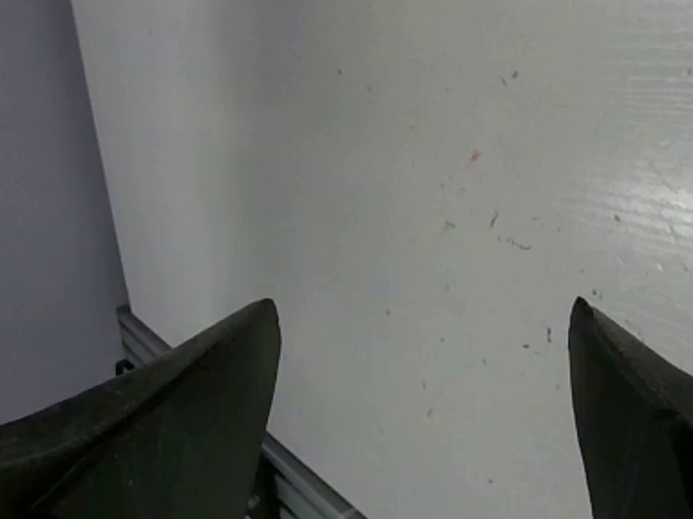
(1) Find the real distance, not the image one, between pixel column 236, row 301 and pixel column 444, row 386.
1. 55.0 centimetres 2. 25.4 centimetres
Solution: 2
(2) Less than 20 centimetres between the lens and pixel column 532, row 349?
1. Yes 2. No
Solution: 2
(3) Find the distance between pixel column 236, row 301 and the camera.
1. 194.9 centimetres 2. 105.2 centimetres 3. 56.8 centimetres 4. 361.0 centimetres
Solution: 3
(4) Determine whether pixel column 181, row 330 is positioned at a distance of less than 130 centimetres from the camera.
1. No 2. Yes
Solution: 2
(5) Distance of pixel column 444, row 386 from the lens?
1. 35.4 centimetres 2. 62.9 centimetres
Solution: 1
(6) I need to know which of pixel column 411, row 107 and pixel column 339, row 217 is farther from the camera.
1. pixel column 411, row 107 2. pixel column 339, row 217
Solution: 2
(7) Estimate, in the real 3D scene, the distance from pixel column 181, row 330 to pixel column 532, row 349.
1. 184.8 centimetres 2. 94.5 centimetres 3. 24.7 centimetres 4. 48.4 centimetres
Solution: 4
